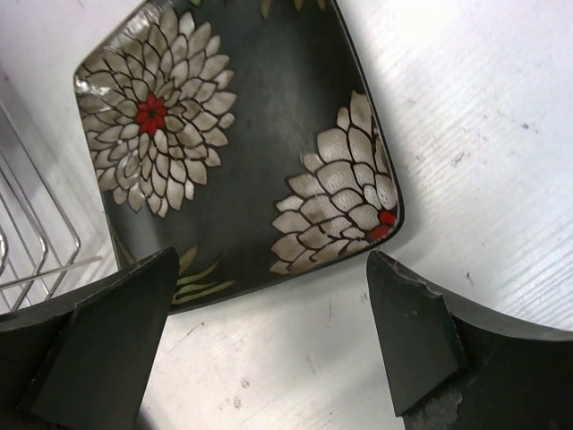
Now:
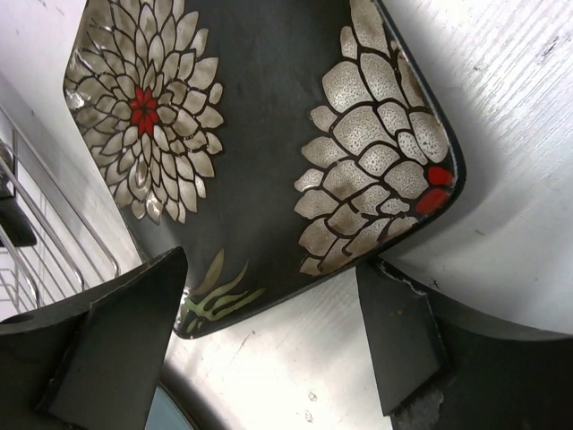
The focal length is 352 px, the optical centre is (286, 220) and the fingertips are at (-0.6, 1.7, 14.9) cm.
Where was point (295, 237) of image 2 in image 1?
[269, 244]
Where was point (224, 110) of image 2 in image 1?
[230, 135]
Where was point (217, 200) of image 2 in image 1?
[202, 203]
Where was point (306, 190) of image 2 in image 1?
[286, 211]
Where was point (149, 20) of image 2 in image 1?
[182, 47]
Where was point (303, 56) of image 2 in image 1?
[307, 117]
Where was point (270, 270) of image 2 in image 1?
[241, 267]
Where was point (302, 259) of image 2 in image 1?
[272, 261]
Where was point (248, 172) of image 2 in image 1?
[238, 187]
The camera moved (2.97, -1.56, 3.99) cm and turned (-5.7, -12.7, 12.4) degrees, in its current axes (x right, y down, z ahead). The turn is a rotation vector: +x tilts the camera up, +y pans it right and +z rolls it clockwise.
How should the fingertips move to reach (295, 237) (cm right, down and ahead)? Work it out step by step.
In image 1: (269, 244)
Lens distortion: small
Without the rotation = (269, 244) rotated by (5.7, 12.7, -12.4) degrees = (349, 204)
Disparity in x = 349 - 295 = 54 px
Pixels from centre = 349 - 286 = 63 px
Depth = (focal length * move right - pixels from centre * move ahead) / disparity = (352 * 2.97 - 63 * 3.99) / 54 = (1045.44 - 251.37) / 54 = 794.07 / 54 = 14.7 cm
Right of the camera = (x - centre x) * depth / focal length = (295 - 286) * 14.7 / 352 = 0.4 cm
Down from the camera = (y - centre y) * depth / focal length = (237 - 220) * 14.7 / 352 = 0.7 cm
From the fingertips = (right, down, depth) - fingertips = (0.4, 0.7, 14.7) - (-0.6, 1.7, 14.9) = (1.0, -1.0, -0.2) cm
Between the fingers? maybe
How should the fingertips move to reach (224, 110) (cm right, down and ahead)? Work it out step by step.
In image 1: (230, 135)
Lens distortion: small
Without the rotation = (230, 135) rotated by (5.7, 12.7, -12.4) degrees = (287, 105)
Disparity in x = 287 - 224 = 63 px
Pixels from centre = 287 - 286 = 1 px
Depth = (focal length * move right - pixels from centre * move ahead) / disparity = (352 * 2.97 - 1 * 3.99) / 63 = (1045.44 - 3.99) / 63 = 1041.45 / 63 = 16.5 cm
Right of the camera = (x - centre x) * depth / focal length = (224 - 286) * 16.5 / 352 = -2.9 cm
Down from the camera = (y - centre y) * depth / focal length = (110 - 220) * 16.5 / 352 = -5.2 cm
From the fingertips = (right, down, depth) - fingertips = (-2.9, -5.2, 16.5) - (-0.6, 1.7, 14.9) = (-2.3, -6.9, 1.6) cm
Between the fingers? no
